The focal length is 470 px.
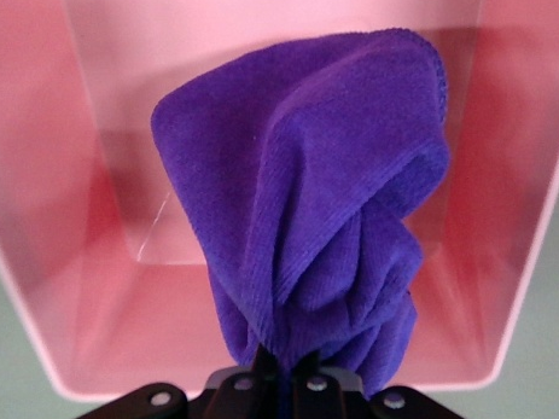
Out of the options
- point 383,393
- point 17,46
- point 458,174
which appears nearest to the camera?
point 383,393

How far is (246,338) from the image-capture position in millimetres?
148

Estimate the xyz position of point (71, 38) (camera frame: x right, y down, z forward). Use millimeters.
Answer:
(-110, -91, 253)

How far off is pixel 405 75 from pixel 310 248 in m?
0.064

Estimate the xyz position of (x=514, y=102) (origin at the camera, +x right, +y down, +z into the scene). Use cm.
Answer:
(11.2, -5.1, 20.9)

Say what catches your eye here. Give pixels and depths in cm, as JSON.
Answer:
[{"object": "purple cloth", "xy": [310, 190], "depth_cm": 13.7}, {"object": "pink bin", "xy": [540, 129], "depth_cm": 19.0}]

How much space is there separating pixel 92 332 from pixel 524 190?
25.3 centimetres

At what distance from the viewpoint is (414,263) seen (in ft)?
0.472

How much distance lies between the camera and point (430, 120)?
5.49 inches

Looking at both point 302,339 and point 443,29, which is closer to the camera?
point 302,339

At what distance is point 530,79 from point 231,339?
0.165 metres

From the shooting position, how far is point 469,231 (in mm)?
275

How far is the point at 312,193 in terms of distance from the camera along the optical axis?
137 millimetres

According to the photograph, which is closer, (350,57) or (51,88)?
(350,57)

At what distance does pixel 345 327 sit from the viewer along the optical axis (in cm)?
13.7

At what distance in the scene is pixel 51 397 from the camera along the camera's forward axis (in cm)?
44.7

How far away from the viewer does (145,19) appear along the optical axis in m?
0.247
